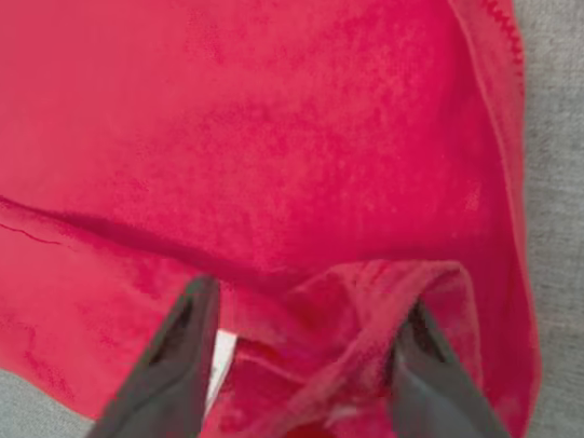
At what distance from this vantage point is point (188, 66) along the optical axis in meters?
0.170

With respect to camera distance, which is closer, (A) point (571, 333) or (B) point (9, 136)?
(A) point (571, 333)

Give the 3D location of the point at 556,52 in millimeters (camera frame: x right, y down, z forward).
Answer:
(64, -40, 131)

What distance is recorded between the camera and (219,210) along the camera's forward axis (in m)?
0.170

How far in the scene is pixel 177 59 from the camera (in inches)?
6.78

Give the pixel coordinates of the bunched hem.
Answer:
(308,424)

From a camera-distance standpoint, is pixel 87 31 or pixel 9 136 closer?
pixel 87 31

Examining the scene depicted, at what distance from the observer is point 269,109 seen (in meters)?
0.158

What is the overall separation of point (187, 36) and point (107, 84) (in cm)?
3.8

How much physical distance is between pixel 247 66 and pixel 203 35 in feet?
0.065

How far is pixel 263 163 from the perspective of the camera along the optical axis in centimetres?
16.0

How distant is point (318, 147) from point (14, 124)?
13.5 centimetres

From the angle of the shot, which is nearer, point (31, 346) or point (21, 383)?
point (31, 346)

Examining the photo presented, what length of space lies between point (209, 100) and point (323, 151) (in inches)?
1.67

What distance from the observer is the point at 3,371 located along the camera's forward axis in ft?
0.822

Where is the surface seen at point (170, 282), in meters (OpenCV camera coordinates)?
(-0.040, 0.021, 0.175)

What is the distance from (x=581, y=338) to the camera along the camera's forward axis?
0.127 meters

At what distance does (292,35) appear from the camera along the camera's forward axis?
0.494ft
